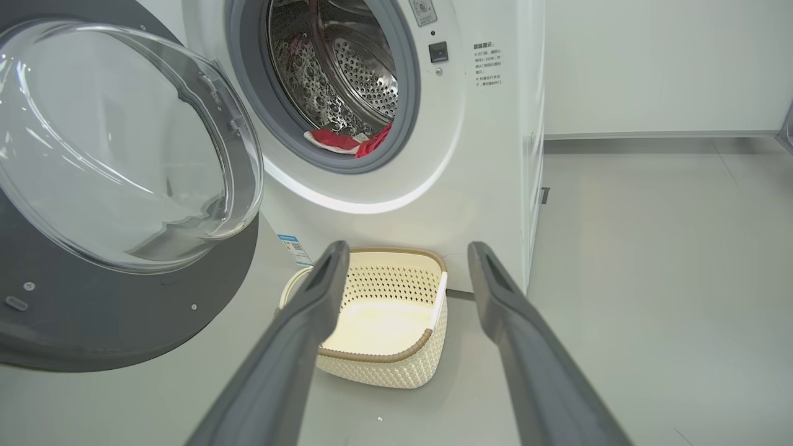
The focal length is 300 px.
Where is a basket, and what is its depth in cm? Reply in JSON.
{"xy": [400, 326], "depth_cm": 58.5}
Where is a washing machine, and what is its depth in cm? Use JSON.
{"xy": [318, 59], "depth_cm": 64.8}
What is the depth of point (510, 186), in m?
0.41
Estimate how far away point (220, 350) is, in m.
0.66
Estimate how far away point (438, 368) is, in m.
0.50
